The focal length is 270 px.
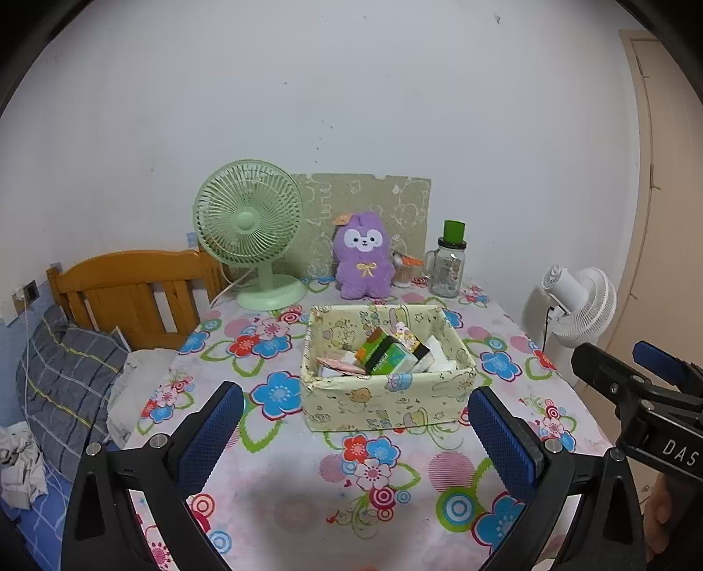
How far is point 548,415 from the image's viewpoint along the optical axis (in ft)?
1.014

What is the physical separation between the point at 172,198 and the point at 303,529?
80.9 centimetres

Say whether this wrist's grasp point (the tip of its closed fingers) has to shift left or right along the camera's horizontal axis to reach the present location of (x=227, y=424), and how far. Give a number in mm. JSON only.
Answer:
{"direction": "left", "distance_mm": 50}

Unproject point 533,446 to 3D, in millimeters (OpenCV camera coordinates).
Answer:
(57, 44, 63)

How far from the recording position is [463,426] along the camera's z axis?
12.43 inches

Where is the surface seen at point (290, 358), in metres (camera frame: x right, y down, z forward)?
(-0.107, 0.086, 0.442)

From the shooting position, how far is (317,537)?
0.191m

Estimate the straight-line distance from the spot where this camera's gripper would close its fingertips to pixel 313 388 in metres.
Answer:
0.142

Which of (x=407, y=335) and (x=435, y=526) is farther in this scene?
(x=407, y=335)

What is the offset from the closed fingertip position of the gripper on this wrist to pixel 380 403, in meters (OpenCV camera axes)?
(0.029, 0.071, 0.152)

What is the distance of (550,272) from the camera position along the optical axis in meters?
0.695

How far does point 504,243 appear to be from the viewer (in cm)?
74.7

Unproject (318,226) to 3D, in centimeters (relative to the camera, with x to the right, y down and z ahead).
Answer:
(-9.4, -21.2, 69.0)

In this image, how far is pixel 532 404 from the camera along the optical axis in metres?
0.334

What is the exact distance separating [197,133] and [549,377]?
0.983 m

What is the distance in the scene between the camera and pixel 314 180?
2.073 feet

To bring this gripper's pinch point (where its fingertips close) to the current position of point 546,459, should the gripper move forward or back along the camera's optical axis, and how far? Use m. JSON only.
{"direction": "back", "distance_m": 0.074}

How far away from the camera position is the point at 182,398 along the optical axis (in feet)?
1.105

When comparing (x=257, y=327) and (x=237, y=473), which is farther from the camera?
(x=257, y=327)

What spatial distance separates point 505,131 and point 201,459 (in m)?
0.910

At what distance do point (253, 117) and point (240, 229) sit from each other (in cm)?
35.5

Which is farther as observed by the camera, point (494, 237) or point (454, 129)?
point (494, 237)

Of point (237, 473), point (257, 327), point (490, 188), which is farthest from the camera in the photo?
point (490, 188)

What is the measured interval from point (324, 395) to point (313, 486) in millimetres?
106

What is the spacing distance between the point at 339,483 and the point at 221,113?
0.815 meters

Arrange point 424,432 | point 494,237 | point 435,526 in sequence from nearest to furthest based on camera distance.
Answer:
1. point 435,526
2. point 424,432
3. point 494,237

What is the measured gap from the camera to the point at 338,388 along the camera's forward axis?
262 mm
